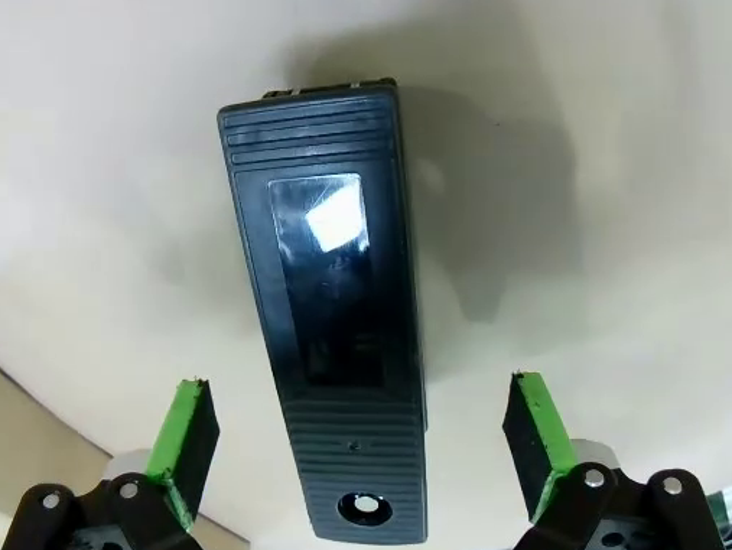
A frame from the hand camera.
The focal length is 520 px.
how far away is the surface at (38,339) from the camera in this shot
20.1 cm
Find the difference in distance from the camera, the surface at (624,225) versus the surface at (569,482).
4.3 cm
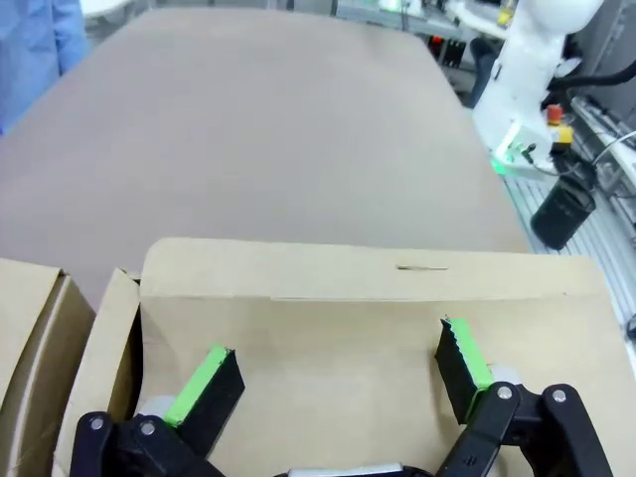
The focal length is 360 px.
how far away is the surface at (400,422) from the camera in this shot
11.8 cm
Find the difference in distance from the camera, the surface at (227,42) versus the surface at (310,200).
20.4 cm
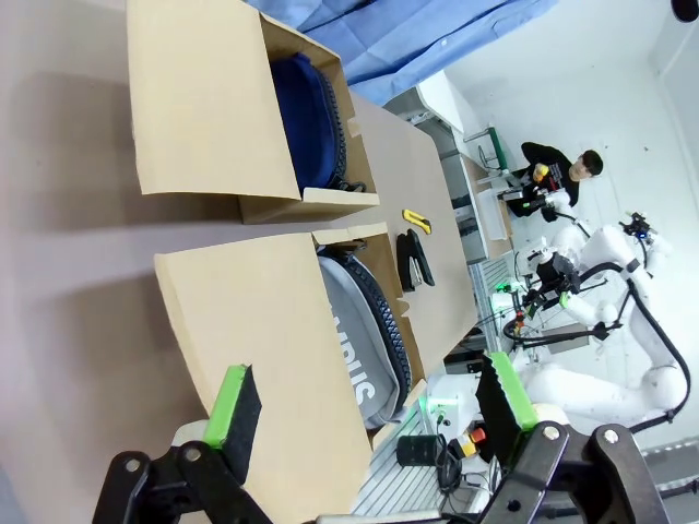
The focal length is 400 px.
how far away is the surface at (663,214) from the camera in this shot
239.0 cm
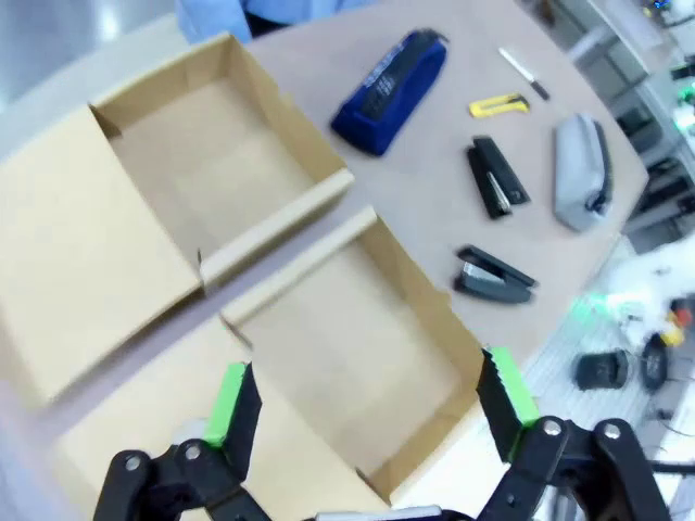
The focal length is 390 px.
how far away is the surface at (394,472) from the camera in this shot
36.8 cm
